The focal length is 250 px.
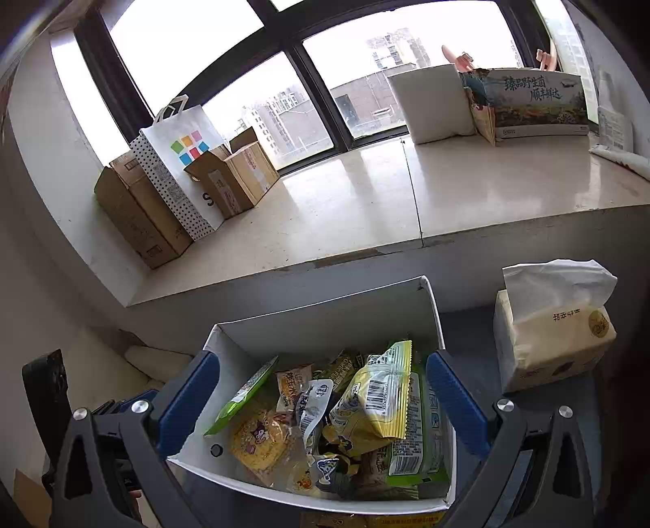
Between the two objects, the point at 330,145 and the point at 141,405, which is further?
the point at 330,145

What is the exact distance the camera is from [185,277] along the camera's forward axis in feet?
1.73

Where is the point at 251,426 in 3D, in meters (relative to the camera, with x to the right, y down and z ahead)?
(-0.087, 0.183, 0.267)

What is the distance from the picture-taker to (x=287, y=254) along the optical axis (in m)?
0.36

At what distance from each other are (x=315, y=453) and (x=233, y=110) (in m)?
0.96

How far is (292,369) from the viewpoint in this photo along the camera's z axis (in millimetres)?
313

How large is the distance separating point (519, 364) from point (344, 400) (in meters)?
0.16

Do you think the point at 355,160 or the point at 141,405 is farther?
the point at 355,160

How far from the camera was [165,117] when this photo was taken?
0.57m

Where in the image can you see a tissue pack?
(552, 341)

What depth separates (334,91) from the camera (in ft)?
1.98

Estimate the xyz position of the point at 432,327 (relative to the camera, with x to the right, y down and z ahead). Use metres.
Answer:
(0.129, 0.053, 0.263)

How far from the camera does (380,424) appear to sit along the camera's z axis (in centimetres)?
13.7

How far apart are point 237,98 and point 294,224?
61.9 cm

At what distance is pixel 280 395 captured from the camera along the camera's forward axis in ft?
1.01

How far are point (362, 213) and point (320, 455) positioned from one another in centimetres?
31.6

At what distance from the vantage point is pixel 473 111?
0.36 metres

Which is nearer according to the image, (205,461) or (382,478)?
(382,478)
